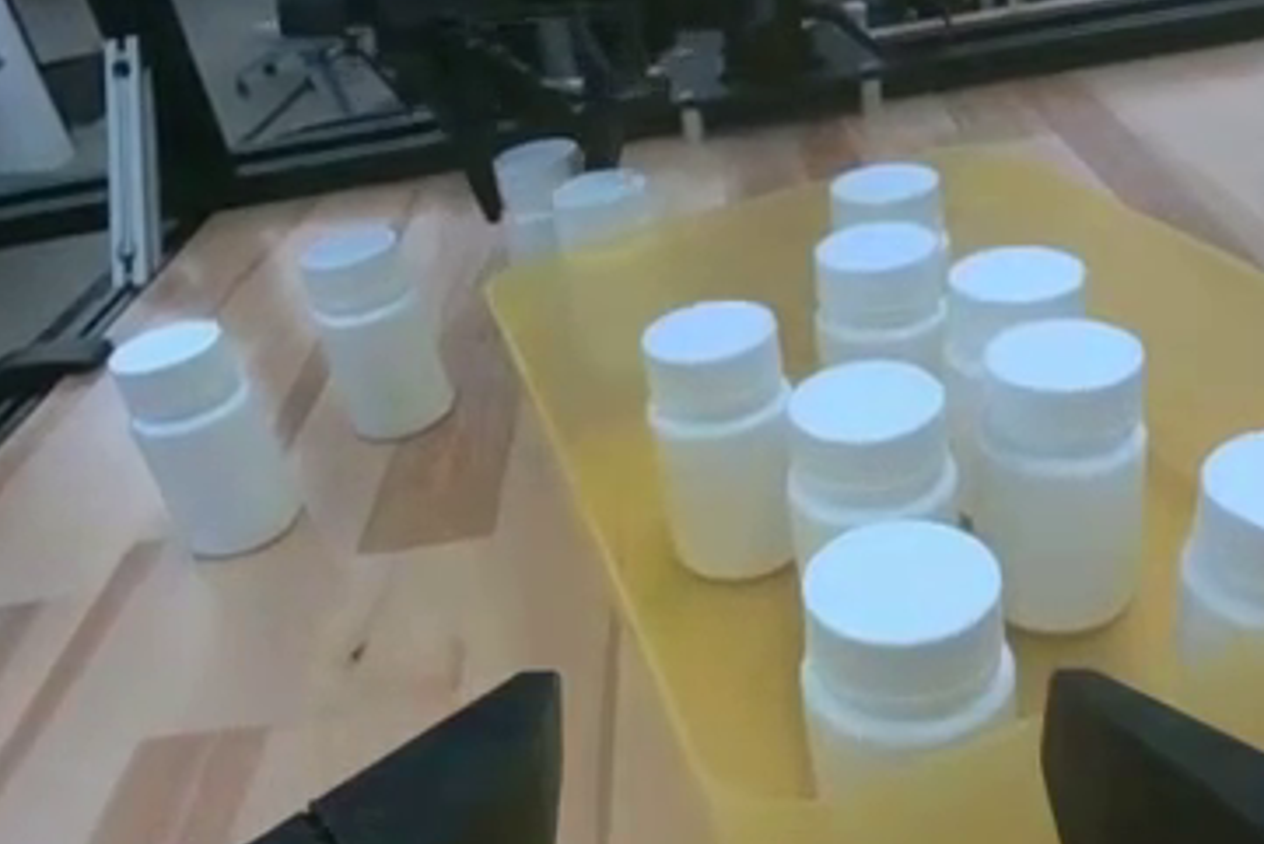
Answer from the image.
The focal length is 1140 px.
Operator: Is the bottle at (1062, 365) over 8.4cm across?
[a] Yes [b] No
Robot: [b]
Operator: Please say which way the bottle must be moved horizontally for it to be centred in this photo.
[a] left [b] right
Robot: [a]
